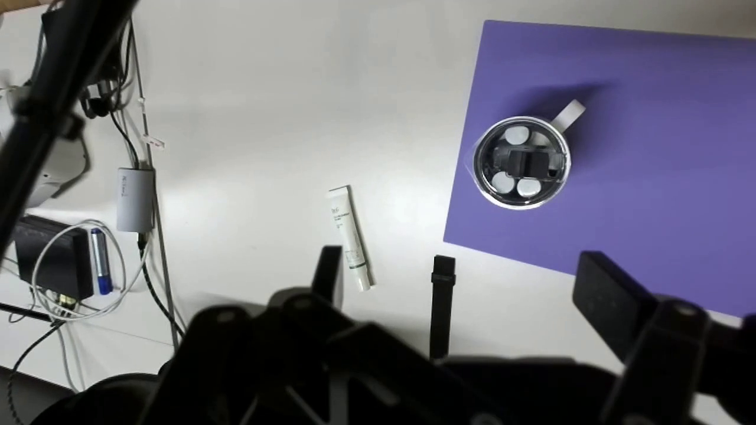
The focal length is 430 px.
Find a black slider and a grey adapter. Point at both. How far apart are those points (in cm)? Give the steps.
Black slider: pixel (528, 164), depth ≈ 39.4 cm
Grey adapter: pixel (134, 200), depth ≈ 70.2 cm
Difference in the image plane ≈ 53.3 cm
Depth difference = 70.2 - 39.4 = 30.8 cm
Distance = √(difference in the image plane² + depth difference²) = √(53.3² + 30.8²) = 61.6 cm
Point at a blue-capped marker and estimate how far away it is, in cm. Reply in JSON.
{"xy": [101, 260], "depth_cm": 79.5}
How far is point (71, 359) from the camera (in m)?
0.917
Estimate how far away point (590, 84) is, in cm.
44.8
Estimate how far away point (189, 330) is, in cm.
10.2
